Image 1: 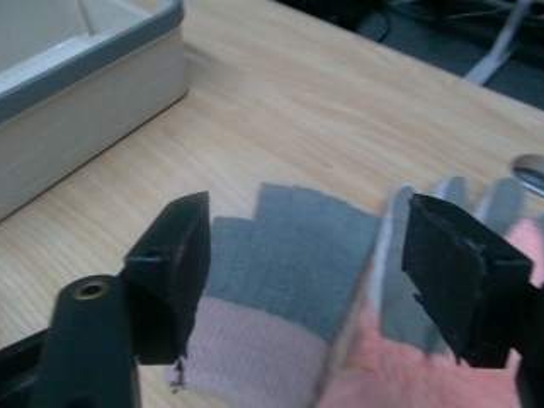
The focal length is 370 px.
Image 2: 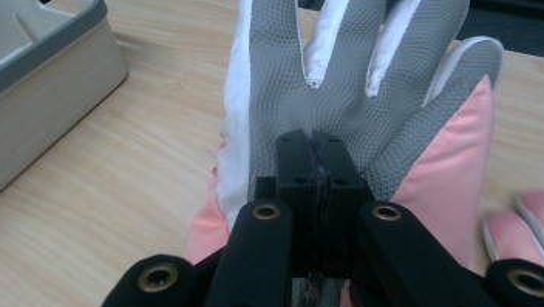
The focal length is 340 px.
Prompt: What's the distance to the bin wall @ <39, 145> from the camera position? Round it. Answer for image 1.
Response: The camera is 0.26 m from the bin wall @ <39, 145>.

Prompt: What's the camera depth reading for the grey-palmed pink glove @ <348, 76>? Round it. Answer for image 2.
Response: The camera is 0.14 m from the grey-palmed pink glove @ <348, 76>.

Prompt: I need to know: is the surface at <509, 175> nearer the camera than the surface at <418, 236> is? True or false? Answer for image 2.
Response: False

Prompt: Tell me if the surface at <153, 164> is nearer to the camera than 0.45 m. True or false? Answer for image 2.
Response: True

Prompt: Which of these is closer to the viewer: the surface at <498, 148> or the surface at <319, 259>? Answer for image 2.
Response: the surface at <319, 259>

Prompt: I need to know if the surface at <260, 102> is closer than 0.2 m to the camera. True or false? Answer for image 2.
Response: True

